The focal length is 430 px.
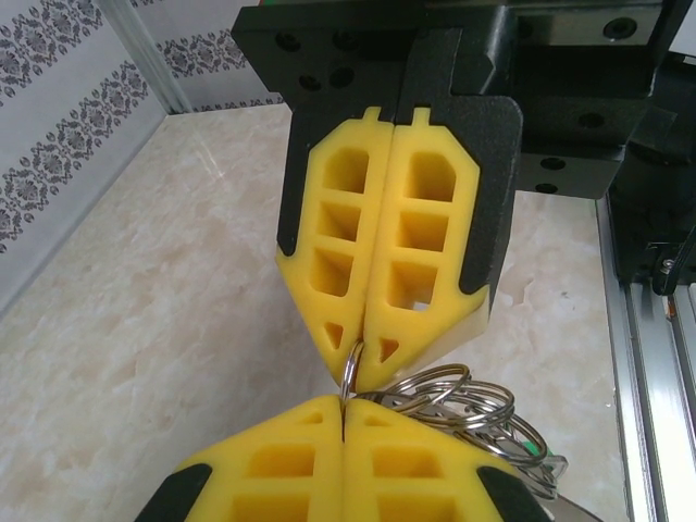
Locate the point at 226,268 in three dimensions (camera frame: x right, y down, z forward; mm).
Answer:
(-136, 4, 510)

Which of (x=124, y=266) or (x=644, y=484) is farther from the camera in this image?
(x=124, y=266)

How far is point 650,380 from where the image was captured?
1.033 ft

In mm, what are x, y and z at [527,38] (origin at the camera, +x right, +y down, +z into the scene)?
(44, -53, 99)

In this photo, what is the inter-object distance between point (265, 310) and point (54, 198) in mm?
455

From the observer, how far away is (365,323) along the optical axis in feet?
0.32

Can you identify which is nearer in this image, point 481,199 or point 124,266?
point 481,199

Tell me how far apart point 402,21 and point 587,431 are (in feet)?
1.04

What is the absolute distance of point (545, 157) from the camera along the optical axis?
0.398 ft

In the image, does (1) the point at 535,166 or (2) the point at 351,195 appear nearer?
(2) the point at 351,195

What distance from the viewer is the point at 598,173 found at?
12.0 cm

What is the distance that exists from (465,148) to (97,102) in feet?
2.69

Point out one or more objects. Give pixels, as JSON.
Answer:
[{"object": "green tag", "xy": [532, 447]}]

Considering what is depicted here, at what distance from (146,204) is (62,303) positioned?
182mm

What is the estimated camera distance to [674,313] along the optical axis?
34.1cm

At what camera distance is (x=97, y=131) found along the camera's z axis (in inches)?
28.80

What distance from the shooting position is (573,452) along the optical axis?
0.977ft

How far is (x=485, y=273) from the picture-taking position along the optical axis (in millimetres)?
87
